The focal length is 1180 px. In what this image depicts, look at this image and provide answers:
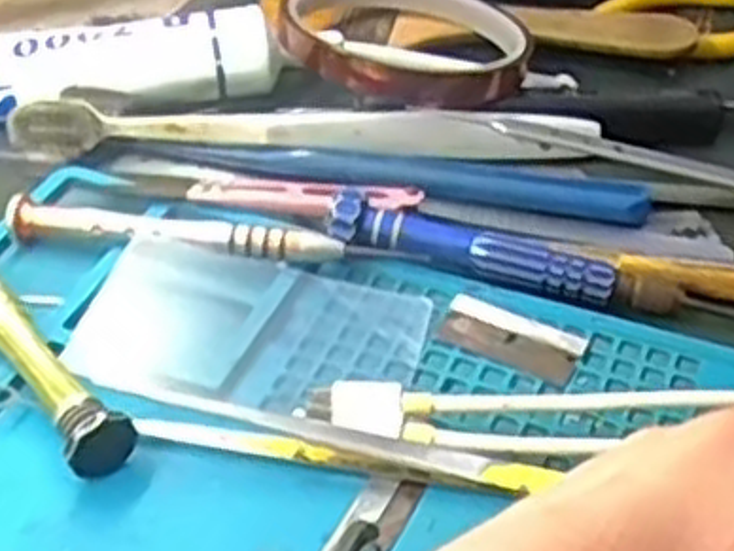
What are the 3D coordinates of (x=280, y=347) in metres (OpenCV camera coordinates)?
(-0.022, 0.019, 0.313)

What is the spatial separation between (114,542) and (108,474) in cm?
2.0

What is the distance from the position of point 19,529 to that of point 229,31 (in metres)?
0.19

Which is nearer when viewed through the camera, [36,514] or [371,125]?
[36,514]

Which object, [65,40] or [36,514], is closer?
[36,514]

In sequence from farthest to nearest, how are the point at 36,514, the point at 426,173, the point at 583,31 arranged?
the point at 583,31, the point at 426,173, the point at 36,514

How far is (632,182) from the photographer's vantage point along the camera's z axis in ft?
1.19

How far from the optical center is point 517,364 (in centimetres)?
31.3

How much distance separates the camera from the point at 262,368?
30.6cm

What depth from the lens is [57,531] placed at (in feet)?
0.88

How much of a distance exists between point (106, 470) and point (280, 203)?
0.10 m

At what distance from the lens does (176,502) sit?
27.4 centimetres

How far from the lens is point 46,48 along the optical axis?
39.6 cm

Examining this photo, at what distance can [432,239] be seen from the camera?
1.088 feet

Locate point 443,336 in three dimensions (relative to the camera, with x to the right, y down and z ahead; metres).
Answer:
(0.021, 0.016, 0.319)

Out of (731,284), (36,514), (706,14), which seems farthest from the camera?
(706,14)

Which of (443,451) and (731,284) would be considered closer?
(443,451)

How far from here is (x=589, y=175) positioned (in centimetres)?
36.4

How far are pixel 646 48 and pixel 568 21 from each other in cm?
3.1

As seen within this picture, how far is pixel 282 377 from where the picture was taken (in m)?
0.30

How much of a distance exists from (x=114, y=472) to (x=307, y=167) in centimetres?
12.6

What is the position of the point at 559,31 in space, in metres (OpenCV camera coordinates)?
(0.071, -0.090, 0.433)
